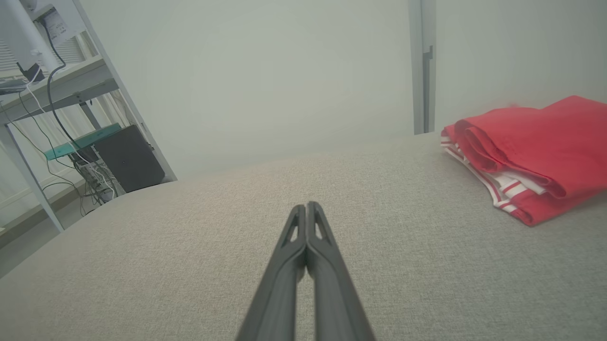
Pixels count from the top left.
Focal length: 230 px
measured depth of pixel (385, 58):
677 mm
pixel (381, 209) distance from viewpoint:
290 mm
pixel (134, 36) depth:
741 mm
pixel (471, 72) camera distance:
658 mm
pixel (350, 184) vs pixel (437, 321) depth delta:
176 mm
pixel (97, 281) z-depth:
348 mm
